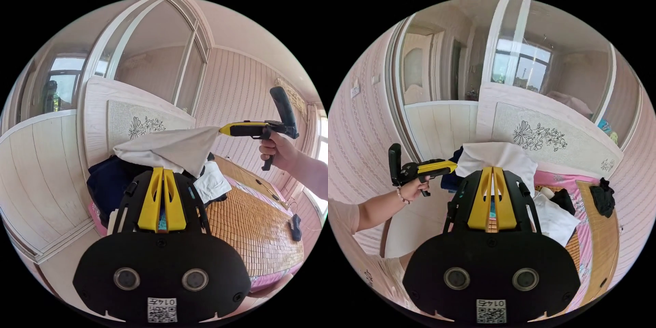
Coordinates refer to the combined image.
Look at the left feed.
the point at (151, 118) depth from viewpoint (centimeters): 67
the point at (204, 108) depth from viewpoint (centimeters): 171
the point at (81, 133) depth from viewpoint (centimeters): 36
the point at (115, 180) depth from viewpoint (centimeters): 24
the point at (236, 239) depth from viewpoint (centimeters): 36
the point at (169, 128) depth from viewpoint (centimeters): 95
